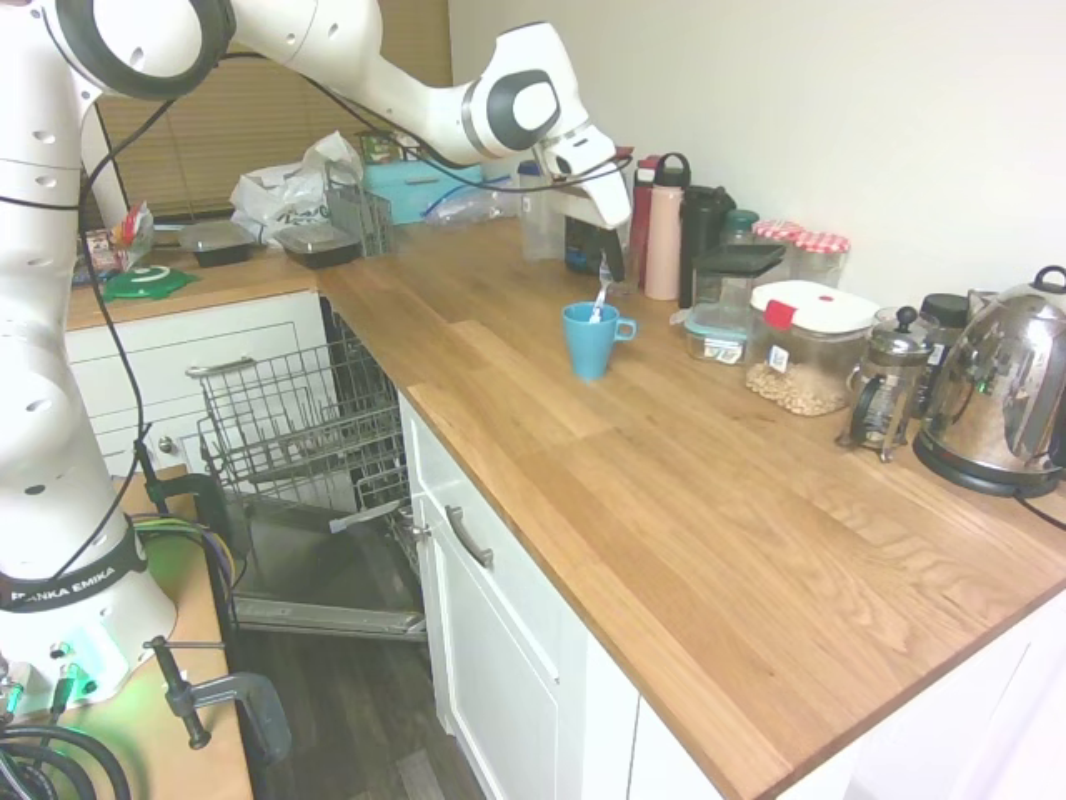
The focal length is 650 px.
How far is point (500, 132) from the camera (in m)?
0.758
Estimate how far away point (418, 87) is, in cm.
80.3
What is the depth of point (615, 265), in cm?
92.6
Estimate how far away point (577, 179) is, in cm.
82.7
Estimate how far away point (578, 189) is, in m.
0.873
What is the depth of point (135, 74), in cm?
49.1
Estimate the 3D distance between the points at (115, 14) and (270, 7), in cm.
14.2
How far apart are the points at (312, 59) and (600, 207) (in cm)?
36.7
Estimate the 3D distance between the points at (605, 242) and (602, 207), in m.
0.081
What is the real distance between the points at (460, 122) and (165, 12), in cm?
36.0
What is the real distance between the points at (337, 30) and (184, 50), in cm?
15.6
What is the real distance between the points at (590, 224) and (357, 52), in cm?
42.6
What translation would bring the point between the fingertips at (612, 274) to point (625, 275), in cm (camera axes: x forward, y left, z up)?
-3.3, -1.5, -0.9
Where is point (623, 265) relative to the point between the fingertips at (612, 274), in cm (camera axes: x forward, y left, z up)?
-4.3, -1.1, 0.4
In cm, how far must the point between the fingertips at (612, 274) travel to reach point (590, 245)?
5.3
